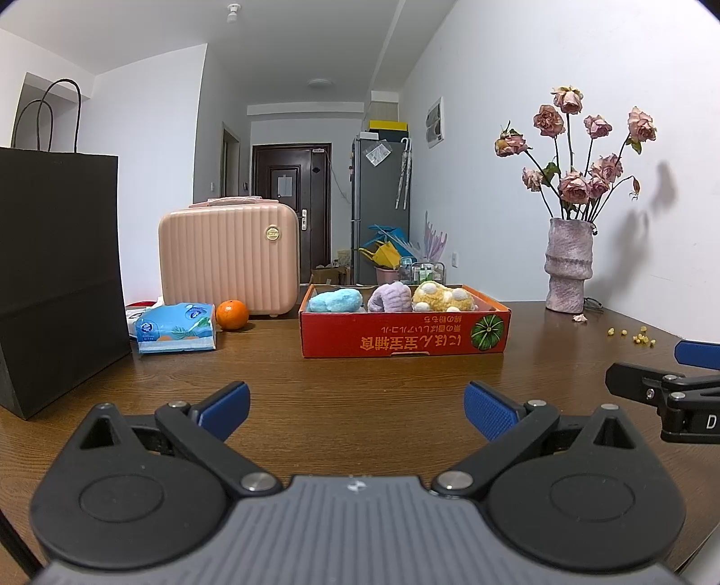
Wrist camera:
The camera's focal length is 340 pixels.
- Can you tell if the purple plush at (x=390, y=299) is closer to the camera than the pink case at (x=229, y=261)?
- yes
- distance from camera to the blue plush at (x=335, y=300), in cm? Spell it out.
- fifty-one centimetres
- 20 centimetres: is the yellow spotted plush at (x=443, y=296) farther than that from the camera?
- yes
- What's the z-distance of the red cardboard box at (x=405, y=335) from the camera, in cm? Spell it out.
- forty-nine centimetres
- Please determine whether the tissue pack at (x=176, y=333) is closer to the camera than the point at (x=348, y=117).
- yes
